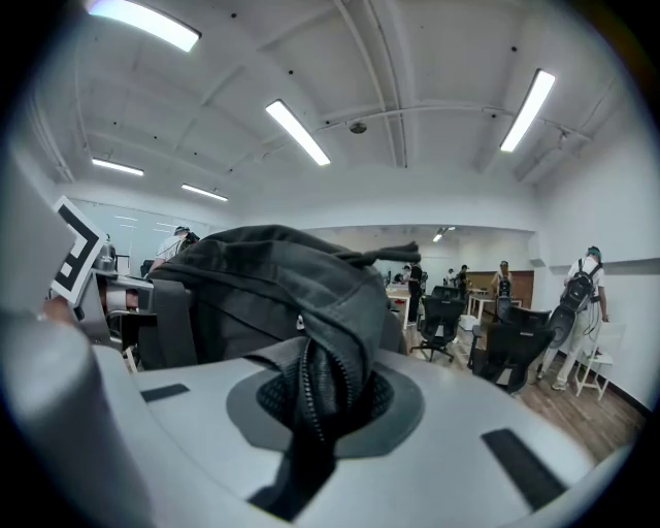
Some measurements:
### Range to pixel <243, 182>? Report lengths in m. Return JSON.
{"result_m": 4.03}

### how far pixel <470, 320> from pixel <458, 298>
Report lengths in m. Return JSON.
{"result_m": 2.37}

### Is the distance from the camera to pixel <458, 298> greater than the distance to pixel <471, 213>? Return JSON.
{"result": false}

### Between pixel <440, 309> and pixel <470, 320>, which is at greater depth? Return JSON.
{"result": "pixel <470, 320>"}

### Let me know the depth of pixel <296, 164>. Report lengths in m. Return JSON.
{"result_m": 3.39}

